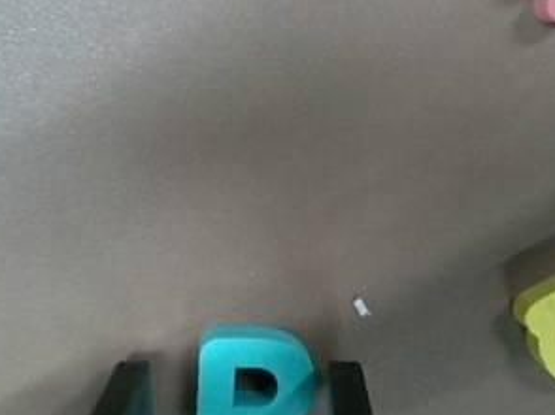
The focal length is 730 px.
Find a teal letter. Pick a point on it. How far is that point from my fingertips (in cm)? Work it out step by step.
Where the fingertips would meet: pixel (237, 403), depth: about 16.4 cm
Teal letter: pixel (244, 395), depth: about 15.9 cm
Ahead = object depth - fingertip depth = 15.9 - 16.4 = -0.5 cm
Right of the fingertips: about 0.2 cm
Down from the fingertips: about -0.4 cm
Distance = sqrt(ahead^2 + right^2 + down^2) = sqrt((-0.5)^2 + 0.2^2 + (-0.4)^2) = 0.7 cm
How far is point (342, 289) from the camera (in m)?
0.162
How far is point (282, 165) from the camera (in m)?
0.158
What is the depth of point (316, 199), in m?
0.159
